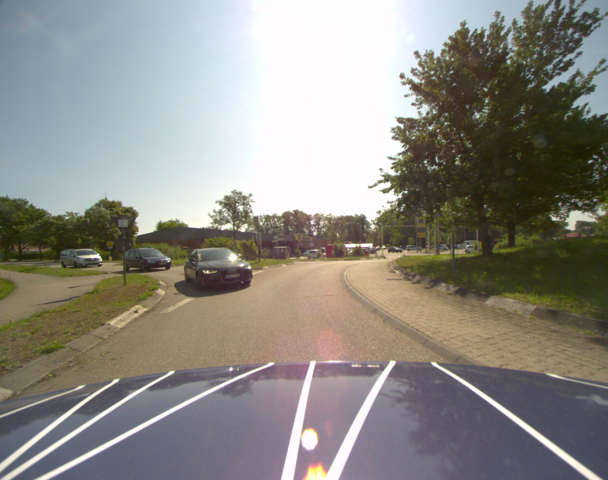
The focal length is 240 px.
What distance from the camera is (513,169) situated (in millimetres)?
6971

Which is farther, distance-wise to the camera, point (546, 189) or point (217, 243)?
point (217, 243)

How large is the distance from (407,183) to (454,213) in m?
10.3

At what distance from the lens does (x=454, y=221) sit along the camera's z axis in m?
16.4

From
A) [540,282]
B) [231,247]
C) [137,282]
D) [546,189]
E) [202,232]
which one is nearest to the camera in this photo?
[540,282]

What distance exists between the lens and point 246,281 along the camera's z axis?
8.34 m

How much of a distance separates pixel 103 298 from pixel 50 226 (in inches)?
1995

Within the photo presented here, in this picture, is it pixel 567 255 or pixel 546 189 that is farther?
pixel 567 255

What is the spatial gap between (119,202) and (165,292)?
50554 mm

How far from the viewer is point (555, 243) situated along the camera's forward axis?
36.8 ft

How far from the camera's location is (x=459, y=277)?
7.52 m

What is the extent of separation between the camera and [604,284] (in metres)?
5.20

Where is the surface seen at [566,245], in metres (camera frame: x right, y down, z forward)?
(11.03, 0.24, 9.44)

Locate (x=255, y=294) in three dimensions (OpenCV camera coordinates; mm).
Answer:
(-1553, 1764, 7634)

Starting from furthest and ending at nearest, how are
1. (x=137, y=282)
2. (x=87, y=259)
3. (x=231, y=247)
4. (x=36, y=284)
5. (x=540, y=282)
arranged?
(x=231, y=247) → (x=87, y=259) → (x=36, y=284) → (x=137, y=282) → (x=540, y=282)

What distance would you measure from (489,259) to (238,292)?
33.9 ft

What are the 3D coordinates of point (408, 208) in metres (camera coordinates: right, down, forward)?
(4.34, -1.31, 9.63)

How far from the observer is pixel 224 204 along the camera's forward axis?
17.3m

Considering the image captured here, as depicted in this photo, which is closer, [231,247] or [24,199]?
[231,247]

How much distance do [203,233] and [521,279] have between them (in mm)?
53408

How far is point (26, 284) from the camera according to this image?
13.8m

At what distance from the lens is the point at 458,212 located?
16519 mm

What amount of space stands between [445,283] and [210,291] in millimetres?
7733
